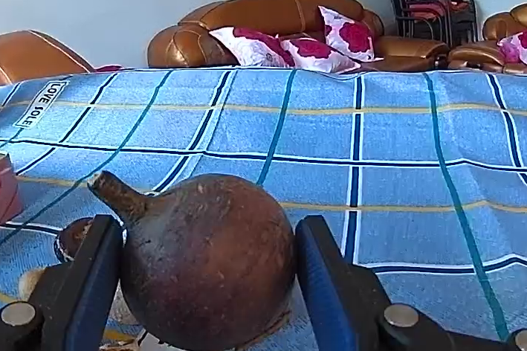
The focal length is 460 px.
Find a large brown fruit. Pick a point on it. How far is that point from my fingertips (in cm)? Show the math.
Where the fingertips would meet: at (209, 233), depth ≈ 12.9 cm
Large brown fruit: at (209, 248), depth ≈ 10.1 cm
Forward = object depth - fingertip depth = 10.1 - 12.9 = -2.8 cm
Right of the fingertips ≈ 0.0 cm
Down from the fingertips ≈ -0.5 cm
Distance = √(forward² + right² + down²) = √((-2.8)² + 0.0² + (-0.5)²) = 2.8 cm
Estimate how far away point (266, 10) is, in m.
3.021
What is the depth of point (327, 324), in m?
0.084
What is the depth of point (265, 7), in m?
3.032
